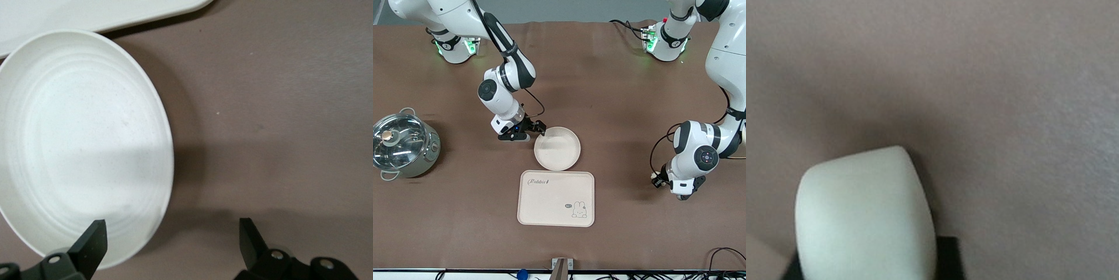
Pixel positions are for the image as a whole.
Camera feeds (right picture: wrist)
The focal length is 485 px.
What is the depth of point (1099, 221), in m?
0.161
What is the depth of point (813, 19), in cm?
14.8
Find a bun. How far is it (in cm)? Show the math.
Location: (866, 259)
Edge pixels: (803, 273), (936, 243)
Apparent span = sqrt((936 - 803)^2 + (273 - 243)^2) = 136 px
True span ≈ 3.6 cm
Depth = focal length * true span / apparent span = 485 * 3.6 / 136 = 12.8 cm
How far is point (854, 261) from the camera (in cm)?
12.5
